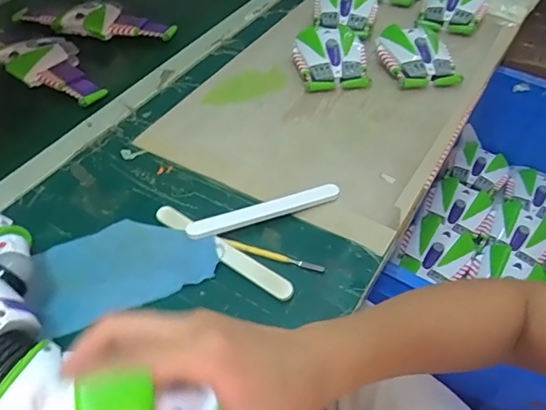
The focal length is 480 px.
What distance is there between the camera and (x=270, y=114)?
2.087ft

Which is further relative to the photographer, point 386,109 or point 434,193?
point 434,193

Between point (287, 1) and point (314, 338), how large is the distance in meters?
0.763

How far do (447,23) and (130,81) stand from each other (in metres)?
0.541

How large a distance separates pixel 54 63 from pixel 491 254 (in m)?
0.713

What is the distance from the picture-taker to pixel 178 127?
0.610m

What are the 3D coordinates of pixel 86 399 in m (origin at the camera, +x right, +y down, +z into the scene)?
(-0.072, 0.075, 0.183)

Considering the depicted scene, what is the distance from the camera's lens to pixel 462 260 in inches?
28.20

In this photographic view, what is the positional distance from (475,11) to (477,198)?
0.298 m

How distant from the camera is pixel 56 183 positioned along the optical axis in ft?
1.865

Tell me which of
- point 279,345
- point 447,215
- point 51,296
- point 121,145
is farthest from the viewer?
point 447,215

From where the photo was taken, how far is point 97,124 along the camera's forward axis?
2.098ft

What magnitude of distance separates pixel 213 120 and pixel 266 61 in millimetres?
198

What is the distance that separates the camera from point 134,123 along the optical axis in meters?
0.646

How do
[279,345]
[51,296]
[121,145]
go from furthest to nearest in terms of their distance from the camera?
1. [121,145]
2. [51,296]
3. [279,345]

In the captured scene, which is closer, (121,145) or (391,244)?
(391,244)

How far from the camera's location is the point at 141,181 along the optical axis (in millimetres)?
571

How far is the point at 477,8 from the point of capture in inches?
30.22

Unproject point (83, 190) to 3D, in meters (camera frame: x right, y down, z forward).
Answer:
(-0.222, -0.017, 0.563)

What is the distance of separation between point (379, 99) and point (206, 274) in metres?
0.344

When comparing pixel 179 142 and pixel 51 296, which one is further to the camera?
pixel 179 142

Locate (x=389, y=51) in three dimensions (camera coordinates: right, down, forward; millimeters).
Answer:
(168, -221, 691)

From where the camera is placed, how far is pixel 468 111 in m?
0.634
